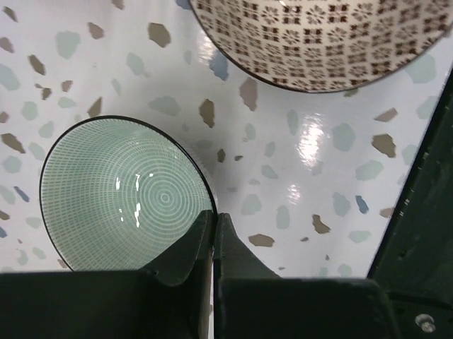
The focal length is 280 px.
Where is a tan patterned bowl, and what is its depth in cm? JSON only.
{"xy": [299, 45], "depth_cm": 14.6}
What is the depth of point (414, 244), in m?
0.206
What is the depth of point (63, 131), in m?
0.206
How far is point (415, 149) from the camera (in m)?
0.181
